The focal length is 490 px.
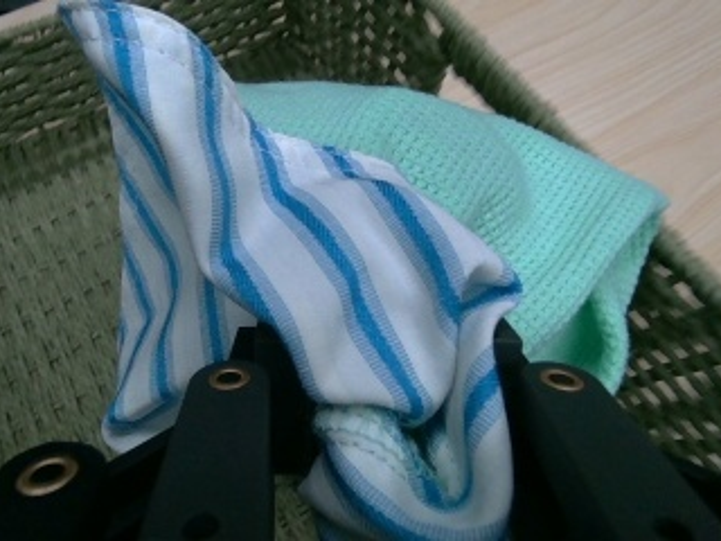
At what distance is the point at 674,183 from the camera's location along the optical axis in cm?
30.8

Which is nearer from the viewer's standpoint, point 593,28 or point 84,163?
point 84,163

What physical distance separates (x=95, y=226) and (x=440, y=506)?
0.26 meters

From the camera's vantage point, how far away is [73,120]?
0.960 ft

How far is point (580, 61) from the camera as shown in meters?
0.34

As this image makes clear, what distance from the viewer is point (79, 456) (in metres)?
0.06

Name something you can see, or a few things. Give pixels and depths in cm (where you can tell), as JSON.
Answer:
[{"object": "mint-green cloth", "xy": [523, 215]}, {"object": "blue-striped white cloth", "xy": [296, 271], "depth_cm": 8.1}]

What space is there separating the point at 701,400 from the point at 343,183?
155 mm

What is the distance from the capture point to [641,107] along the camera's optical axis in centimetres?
33.2

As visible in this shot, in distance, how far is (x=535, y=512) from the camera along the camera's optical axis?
0.06 metres

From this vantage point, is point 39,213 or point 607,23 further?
point 607,23

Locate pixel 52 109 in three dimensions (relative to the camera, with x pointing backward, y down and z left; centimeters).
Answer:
(-28.0, -9.7, 18.6)

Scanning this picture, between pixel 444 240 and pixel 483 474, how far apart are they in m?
0.04

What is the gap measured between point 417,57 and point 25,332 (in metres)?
0.23

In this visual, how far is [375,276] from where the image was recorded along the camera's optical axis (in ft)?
0.27

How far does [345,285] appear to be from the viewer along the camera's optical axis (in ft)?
0.27

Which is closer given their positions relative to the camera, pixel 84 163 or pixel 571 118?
pixel 84 163

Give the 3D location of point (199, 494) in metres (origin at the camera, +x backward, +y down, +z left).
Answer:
(-0.050, 0.023, 0.017)
